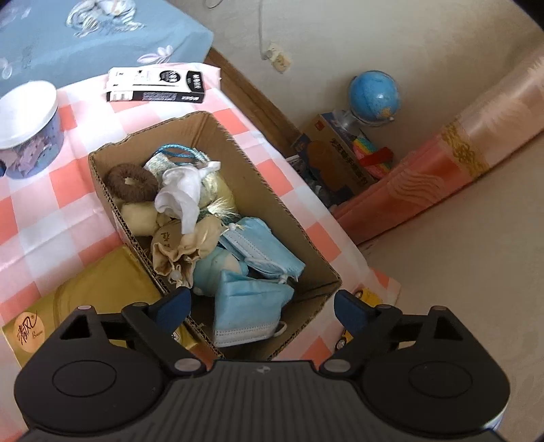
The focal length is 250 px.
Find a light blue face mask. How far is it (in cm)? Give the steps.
Position in the image: (250, 240)
Endpoints: (231, 223), (296, 280)
Size in pixels = √((296 − 231)² + (280 − 223)²) = 86 px
Actual size ≈ 8.3 cm
Distance from the camera = focal length × actual size / size in pixels = 250 × 8.3 / 86 = 24.1 cm
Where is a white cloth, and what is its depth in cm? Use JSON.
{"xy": [178, 197], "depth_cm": 17.6}
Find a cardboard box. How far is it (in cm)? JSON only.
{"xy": [323, 145], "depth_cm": 90.4}
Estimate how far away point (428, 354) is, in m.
0.054
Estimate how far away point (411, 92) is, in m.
0.762
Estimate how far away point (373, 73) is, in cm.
70.2
